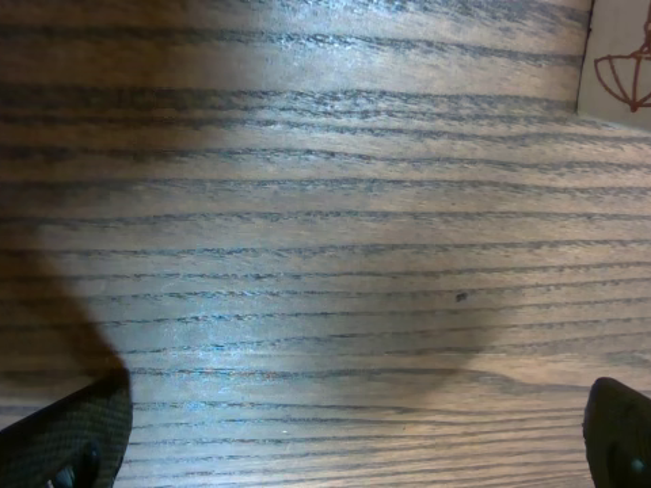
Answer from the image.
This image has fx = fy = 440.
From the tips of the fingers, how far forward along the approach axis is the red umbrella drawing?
16 millimeters
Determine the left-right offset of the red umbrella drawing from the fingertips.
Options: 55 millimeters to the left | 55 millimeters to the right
55 millimeters to the right
